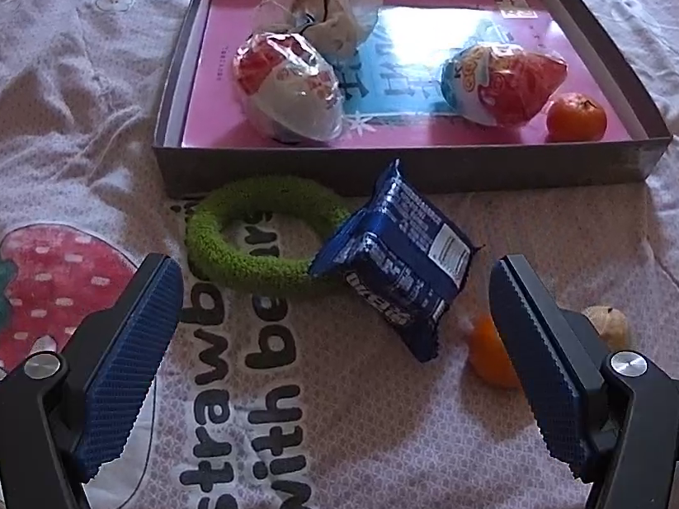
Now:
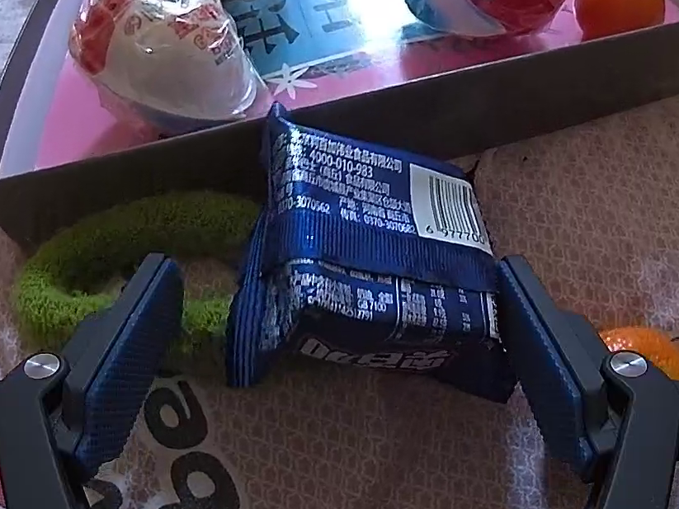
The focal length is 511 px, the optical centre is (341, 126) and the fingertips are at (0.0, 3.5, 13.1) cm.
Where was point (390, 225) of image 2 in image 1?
[418, 243]
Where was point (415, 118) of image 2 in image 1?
[432, 168]
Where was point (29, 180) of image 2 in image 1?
[198, 152]
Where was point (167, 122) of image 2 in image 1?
[286, 134]
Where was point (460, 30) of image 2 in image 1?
[470, 116]
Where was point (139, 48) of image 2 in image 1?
[287, 91]
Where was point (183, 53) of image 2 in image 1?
[310, 99]
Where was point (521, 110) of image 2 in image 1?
[496, 175]
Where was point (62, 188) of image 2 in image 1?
[218, 161]
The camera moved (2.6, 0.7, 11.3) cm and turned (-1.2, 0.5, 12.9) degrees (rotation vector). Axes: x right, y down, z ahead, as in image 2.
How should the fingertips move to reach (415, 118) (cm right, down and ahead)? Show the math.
Same point in image 1: (432, 168)
Lens distortion: too large to triangulate
Estimated depth: about 14.6 cm
Right of the camera = (x - centre x) * depth / focal length = (415 - 341) * 14.6 / 511 = 2.1 cm
Down from the camera = (y - centre y) * depth / focal length = (118 - 126) * 14.6 / 511 = -0.2 cm
From the fingertips = (right, down, depth) - fingertips = (2.1, -0.2, 14.6) - (0.0, 3.5, 13.1) = (2.1, -3.7, 1.5) cm
Between the fingers? no
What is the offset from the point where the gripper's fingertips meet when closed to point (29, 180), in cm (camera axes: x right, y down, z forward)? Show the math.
Same point in image 1: (198, 152)
Lens distortion: too large to triangulate
Estimated depth: about 12.9 cm
Right of the camera: about -9.1 cm
Down from the camera: about 1.6 cm
From the fingertips = (right, down, depth) - fingertips = (-9.1, 1.6, 12.9) - (0.0, 3.5, 13.1) = (-9.1, -1.9, -0.2) cm
Between the fingers? no
